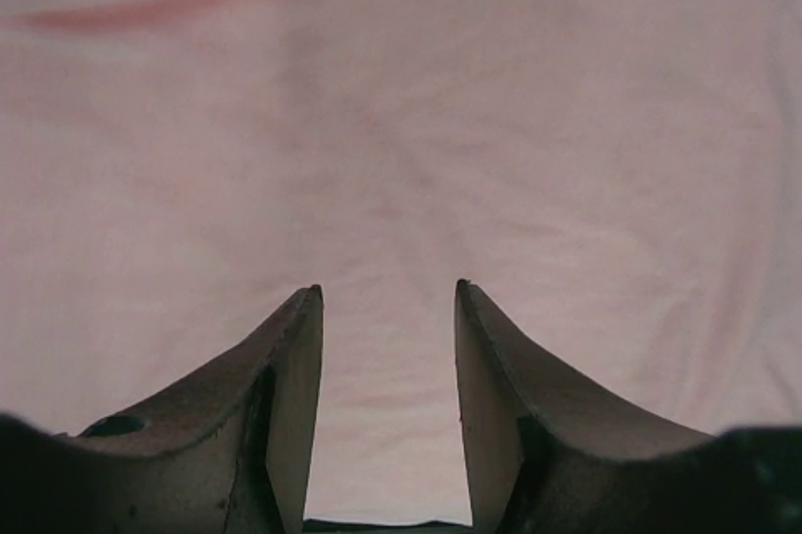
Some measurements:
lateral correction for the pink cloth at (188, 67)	left: 0.063 meters
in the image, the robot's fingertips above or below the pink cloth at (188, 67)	below
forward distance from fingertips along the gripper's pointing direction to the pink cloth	0.089 meters
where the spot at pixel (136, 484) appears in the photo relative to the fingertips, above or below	below
